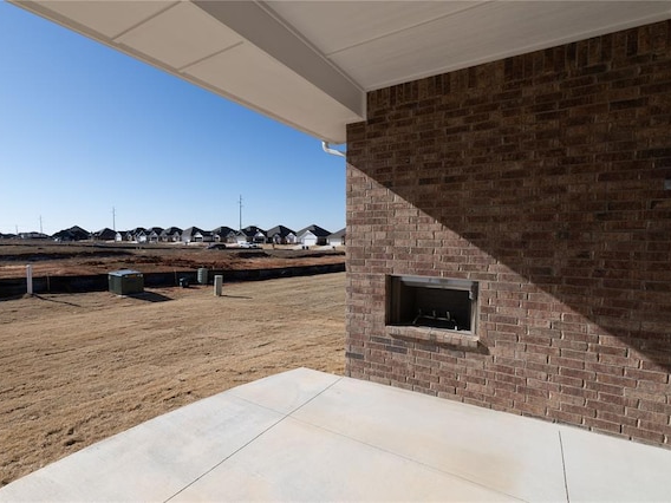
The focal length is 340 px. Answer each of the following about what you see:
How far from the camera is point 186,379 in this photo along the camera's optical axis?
5.07 m

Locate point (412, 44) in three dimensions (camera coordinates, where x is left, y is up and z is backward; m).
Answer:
(-0.64, 1.74, -2.83)

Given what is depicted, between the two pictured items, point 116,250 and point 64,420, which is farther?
point 116,250

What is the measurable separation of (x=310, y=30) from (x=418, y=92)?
4.54 feet

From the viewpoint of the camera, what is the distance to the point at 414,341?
11.5 feet

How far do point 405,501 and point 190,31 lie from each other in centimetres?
333

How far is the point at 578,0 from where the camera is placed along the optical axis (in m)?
2.37

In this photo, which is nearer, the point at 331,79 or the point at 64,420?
the point at 331,79

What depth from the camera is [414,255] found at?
349cm

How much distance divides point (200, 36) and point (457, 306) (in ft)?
10.9

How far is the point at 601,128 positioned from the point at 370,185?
202 centimetres

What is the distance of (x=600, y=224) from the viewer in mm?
2739

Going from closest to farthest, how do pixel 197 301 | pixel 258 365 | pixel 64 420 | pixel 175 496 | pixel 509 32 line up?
1. pixel 175 496
2. pixel 509 32
3. pixel 64 420
4. pixel 258 365
5. pixel 197 301

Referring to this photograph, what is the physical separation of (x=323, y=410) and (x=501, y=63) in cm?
358

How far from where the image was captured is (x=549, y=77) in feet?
9.59

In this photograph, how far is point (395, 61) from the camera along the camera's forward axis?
313cm

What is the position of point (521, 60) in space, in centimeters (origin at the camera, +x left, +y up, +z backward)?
(-165, 169, -303)

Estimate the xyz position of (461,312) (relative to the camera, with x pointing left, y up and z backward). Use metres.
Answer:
(-1.33, -0.65, -3.61)

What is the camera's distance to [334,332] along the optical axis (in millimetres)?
8081

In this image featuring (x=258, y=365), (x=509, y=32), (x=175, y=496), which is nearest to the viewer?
(x=175, y=496)

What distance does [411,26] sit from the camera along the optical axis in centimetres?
258

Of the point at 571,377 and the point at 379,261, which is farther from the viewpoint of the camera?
the point at 379,261

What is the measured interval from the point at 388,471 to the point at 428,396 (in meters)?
1.25
